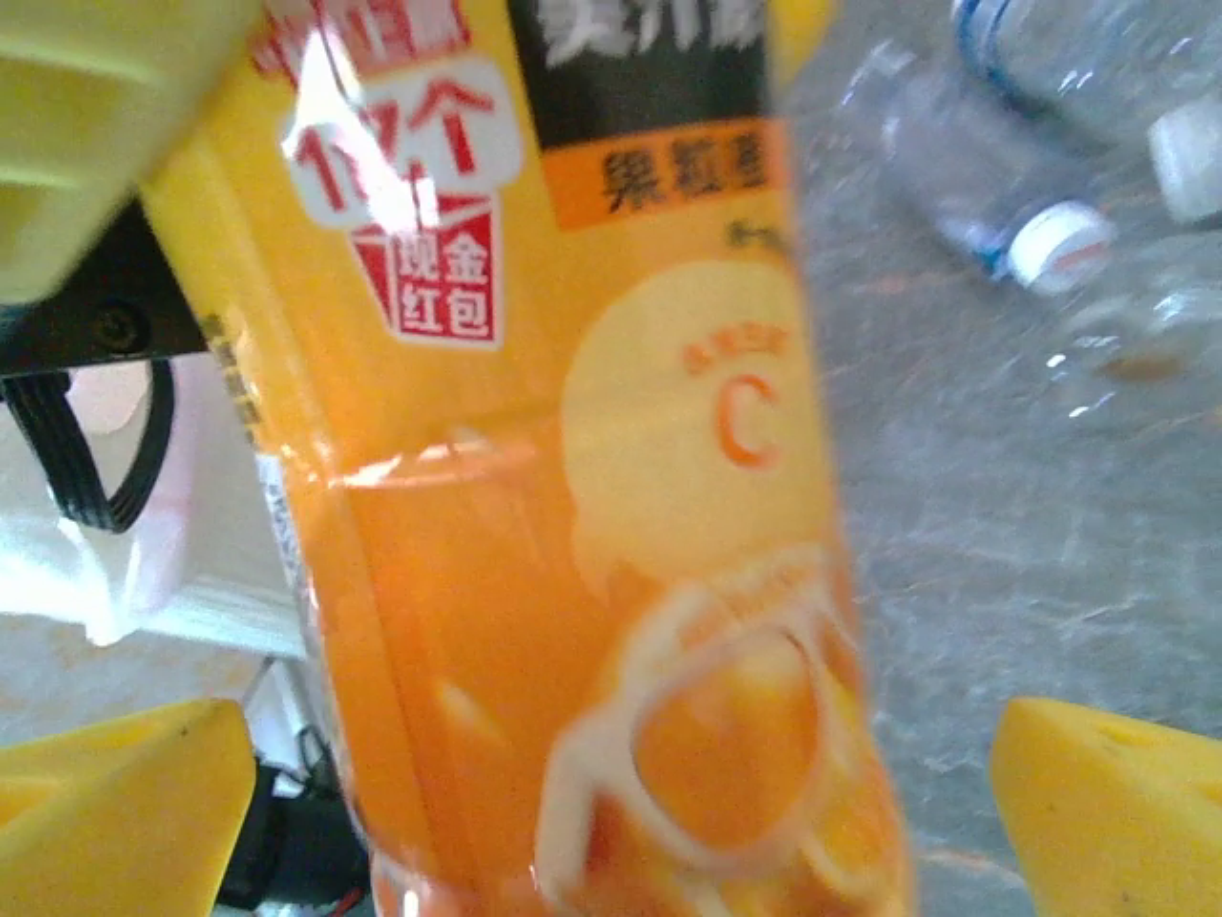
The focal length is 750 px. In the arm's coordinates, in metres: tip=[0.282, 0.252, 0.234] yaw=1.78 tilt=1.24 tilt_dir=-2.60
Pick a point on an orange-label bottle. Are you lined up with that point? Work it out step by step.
Orange-label bottle: at (482, 239)
Where the gripper would land, going straight down: (621, 733)
Offset right in the picture: about 0.038 m (measured in the arm's xy plane; from this camera angle, the point appears left of the landing spot)
Offset up in the picture: about 0.014 m
Picture right, in the arm's axes = (cos(yaw), sin(yaw)) = (cos(1.78), sin(1.78)) = (-0.208, 0.978)
Picture up, in the arm's axes = (-sin(yaw), cos(yaw)) = (-0.978, -0.208)
Move = offset right * picture right + offset up * picture up = 0.038 * (-0.208, 0.978) + 0.014 * (-0.978, -0.208) = (-0.022, 0.034) m
Target = tip + move = (0.282, 0.252) + (-0.022, 0.034) = (0.260, 0.286) m
Length of the move = sqrt((-0.022)^2 + 0.034^2) = 0.040 m
Lined up (within 0.02 m)? 0.040 >= 0.02, so no
